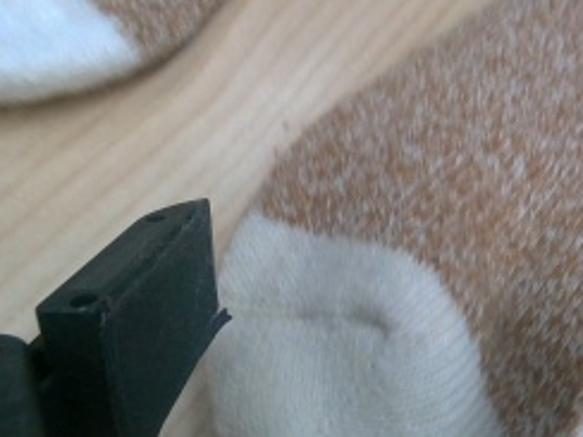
### What depth would a depth sensor at the camera report for the surface at <75, 34>?
140 mm

### Work out how far the surface at <13, 96> is from the surface at <383, 426>.
116 mm

### Depth of the surface at <13, 96> minus depth of the surface at <397, 416>?
38 mm

### What is the Euclidean distance between the surface at <366, 68> and the surface at <17, 68>?
90 mm

### Estimate depth: the surface at <17, 68>.
134 mm

### i need the depth for the surface at <366, 68>
155 mm

### How far away does the surface at <383, 426> sit from the point where this was shot?
98 mm

### What is the depth value of the surface at <507, 235>?
114 mm

